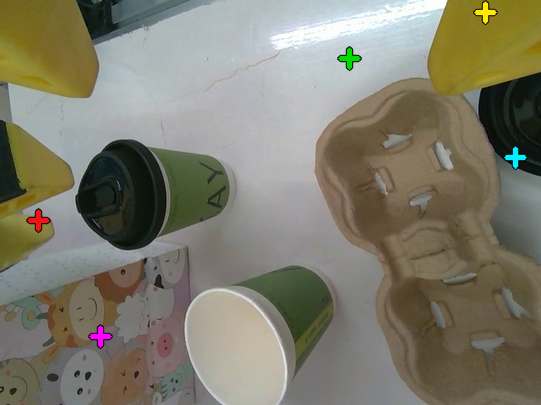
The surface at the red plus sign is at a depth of 24.1 cm.
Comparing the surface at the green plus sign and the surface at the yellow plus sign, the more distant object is the surface at the green plus sign.
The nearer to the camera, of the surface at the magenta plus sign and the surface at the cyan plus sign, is the surface at the cyan plus sign.
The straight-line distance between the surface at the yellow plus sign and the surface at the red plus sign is 28.1 cm.
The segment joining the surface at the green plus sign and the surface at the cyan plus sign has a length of 13.9 cm.
